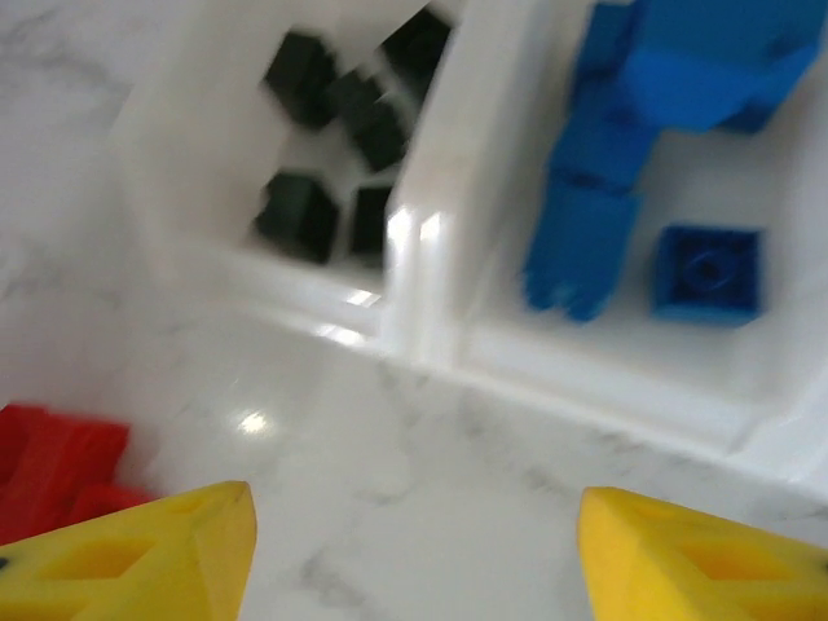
Relative to the gripper in the camera image, which side does the blue lego at <708, 271> occupy, left or right?
A: right B: left
A: right
If the blue lego at <708, 271> were moved to the opposite side of the gripper, would it then be to the left of the gripper from the camera's view?
A: yes B: no
A: yes
